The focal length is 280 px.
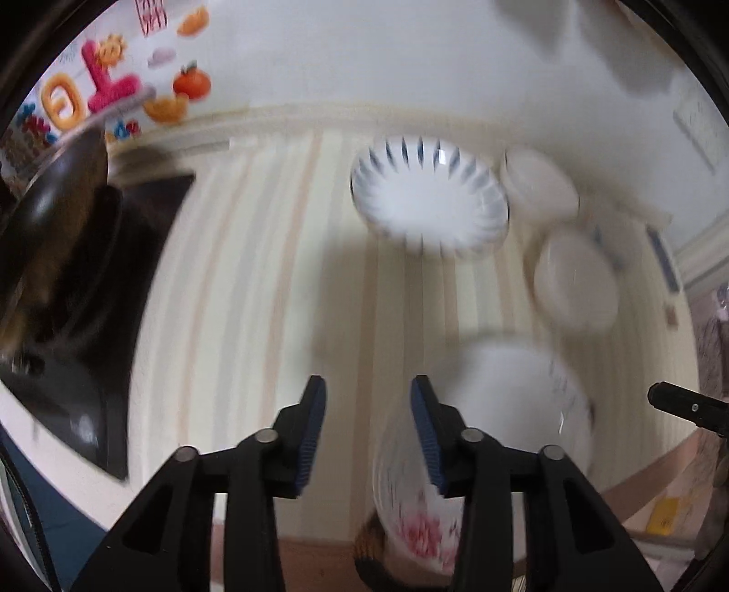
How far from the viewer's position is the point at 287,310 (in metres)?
0.242

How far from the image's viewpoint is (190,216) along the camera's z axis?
0.271 m

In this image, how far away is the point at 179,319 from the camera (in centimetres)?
23.1

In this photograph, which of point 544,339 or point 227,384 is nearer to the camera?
point 227,384

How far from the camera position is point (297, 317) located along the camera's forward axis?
9.47 inches

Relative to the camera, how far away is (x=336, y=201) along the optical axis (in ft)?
0.935

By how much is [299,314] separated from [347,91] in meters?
0.278

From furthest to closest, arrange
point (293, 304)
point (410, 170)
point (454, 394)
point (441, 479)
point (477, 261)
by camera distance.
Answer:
1. point (410, 170)
2. point (477, 261)
3. point (293, 304)
4. point (454, 394)
5. point (441, 479)

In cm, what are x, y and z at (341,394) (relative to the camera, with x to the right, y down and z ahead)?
(-2.1, 6.9, 22.2)

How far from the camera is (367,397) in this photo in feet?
0.730

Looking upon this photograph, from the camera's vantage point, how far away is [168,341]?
223 millimetres

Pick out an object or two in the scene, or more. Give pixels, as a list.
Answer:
- dark pan [69, 237]
- colourful sticker sheet [91, 87]

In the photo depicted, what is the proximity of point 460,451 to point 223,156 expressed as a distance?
41.1 cm

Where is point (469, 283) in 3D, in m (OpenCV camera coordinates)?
(0.101, -0.026, 0.264)

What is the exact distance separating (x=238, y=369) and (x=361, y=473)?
13.6 centimetres

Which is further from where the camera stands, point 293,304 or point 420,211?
point 420,211

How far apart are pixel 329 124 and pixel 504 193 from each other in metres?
0.236

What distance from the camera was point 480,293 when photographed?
26.1 cm
